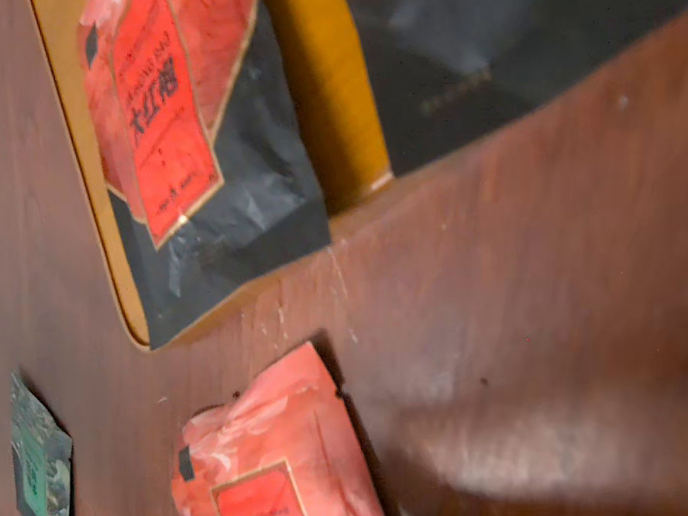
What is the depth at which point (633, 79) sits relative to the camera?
2.52 inches

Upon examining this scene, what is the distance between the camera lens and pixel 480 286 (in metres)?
0.08

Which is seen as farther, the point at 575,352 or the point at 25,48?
the point at 25,48

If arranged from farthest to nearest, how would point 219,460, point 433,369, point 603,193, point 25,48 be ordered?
point 25,48 > point 219,460 > point 433,369 > point 603,193

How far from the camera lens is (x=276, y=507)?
120mm

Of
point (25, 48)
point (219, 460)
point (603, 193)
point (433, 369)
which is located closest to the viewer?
point (603, 193)

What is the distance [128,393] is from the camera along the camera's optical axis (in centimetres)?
18.1

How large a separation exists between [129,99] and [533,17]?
0.10 m

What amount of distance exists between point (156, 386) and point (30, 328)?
127 millimetres

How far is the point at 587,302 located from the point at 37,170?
0.719ft

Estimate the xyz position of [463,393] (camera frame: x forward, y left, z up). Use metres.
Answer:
(0.087, -0.020, -0.021)

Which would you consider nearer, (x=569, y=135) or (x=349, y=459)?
(x=569, y=135)

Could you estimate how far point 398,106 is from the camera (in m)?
0.07

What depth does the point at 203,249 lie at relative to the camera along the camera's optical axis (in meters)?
0.11

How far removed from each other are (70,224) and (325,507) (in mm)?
148

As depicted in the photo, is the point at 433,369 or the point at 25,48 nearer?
the point at 433,369

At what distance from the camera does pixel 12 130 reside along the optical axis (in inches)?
9.06

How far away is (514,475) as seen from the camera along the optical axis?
82 millimetres

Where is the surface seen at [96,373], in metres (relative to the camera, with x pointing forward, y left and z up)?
(0.199, 0.096, -0.042)

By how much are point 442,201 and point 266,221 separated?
30 mm

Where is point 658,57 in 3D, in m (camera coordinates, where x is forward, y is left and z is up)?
(0.062, -0.037, 0.022)

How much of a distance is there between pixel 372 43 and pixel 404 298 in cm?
4.0

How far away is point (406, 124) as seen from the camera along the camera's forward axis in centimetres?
6.9
